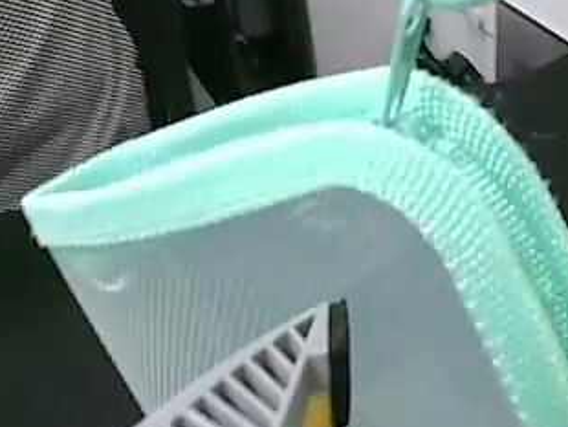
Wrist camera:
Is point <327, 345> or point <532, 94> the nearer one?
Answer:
point <327, 345>
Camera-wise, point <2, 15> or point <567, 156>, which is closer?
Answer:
point <567, 156>
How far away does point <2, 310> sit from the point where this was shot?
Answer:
~54.4 cm
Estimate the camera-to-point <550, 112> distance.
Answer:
~55.1 cm
